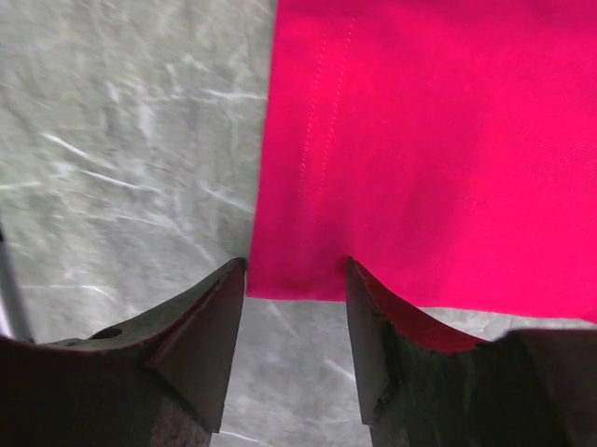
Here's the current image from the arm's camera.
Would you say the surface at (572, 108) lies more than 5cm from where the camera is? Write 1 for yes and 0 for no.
1
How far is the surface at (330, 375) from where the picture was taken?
About 18.5cm
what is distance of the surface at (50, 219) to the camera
About 14.1cm
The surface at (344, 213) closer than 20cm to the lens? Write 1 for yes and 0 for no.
1
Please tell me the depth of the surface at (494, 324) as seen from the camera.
About 16.8cm
